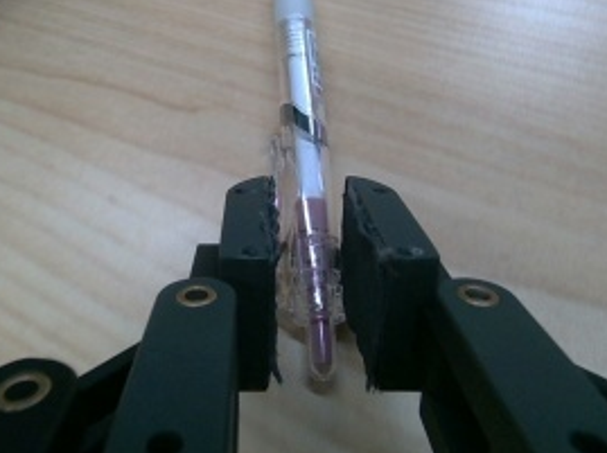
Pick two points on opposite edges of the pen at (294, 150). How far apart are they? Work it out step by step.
Physical size ≈ 1.1 cm
Edge pixels: (274, 152), (326, 148)
Apparent size = √((326 − 274)² + (152 − 148)²) = 52 px
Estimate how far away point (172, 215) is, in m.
0.124
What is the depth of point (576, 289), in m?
0.108
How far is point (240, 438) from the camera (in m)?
0.099
